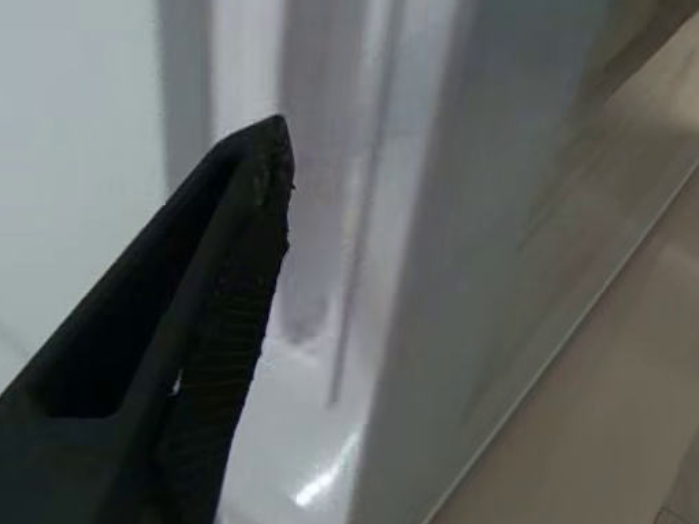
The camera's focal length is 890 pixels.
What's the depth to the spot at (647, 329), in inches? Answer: 17 in or so.
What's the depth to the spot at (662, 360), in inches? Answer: 16 in or so.
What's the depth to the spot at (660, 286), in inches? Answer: 17 in or so.
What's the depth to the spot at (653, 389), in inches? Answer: 16 in or so.
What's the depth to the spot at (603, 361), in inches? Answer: 16 in or so.
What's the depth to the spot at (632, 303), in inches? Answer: 17 in or so.
